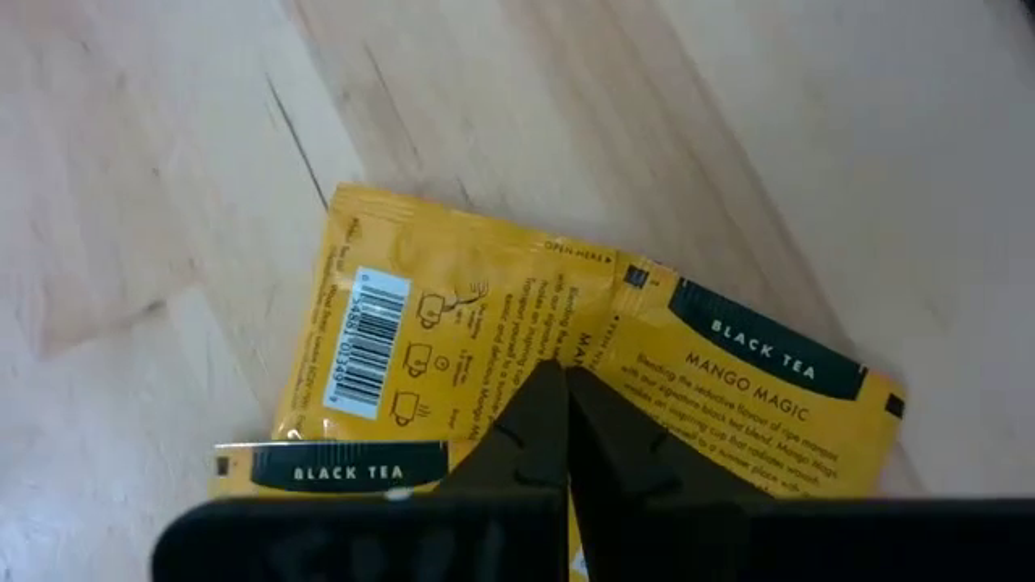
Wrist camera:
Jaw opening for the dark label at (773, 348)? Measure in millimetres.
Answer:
Width-wise, the dark label at (773, 348) comes in at 10 millimetres.
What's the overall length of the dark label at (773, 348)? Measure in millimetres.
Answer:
The real-world length of the dark label at (773, 348) comes to approximately 43 millimetres.
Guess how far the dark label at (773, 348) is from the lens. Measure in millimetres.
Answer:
The distance between the camera and the dark label at (773, 348) comes out to 110 millimetres.
